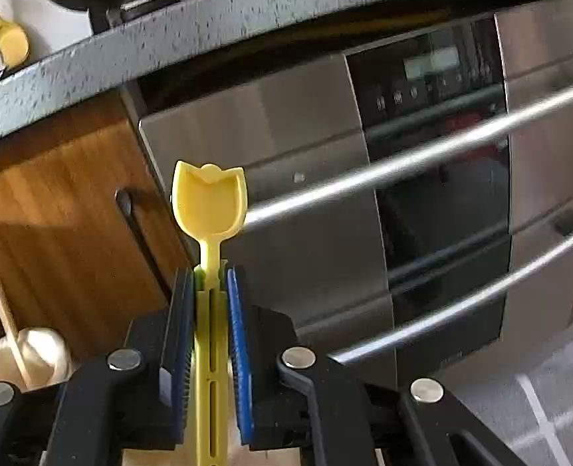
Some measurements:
camera proximity the yellow utensil located at 210,199 vs pixel 472,158:
the yellow utensil located at 210,199
farther from camera (pixel 314,94 vs pixel 328,415):
pixel 314,94
nearest to cam (pixel 387,234|pixel 259,12):
pixel 259,12
depth reading for pixel 405,323:
21 inches
pixel 118,158 camera depth:
14 inches
